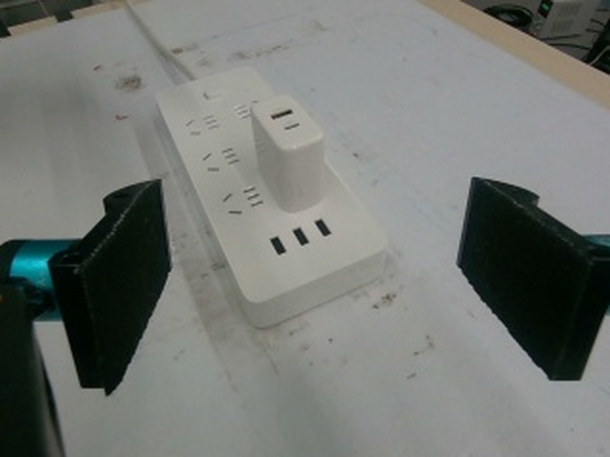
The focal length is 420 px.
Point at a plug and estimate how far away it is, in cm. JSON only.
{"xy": [288, 136], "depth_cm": 21.5}
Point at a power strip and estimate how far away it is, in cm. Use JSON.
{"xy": [304, 246], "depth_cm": 22.9}
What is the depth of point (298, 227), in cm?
23.8
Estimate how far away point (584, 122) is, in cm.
32.8
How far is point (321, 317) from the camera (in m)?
0.234
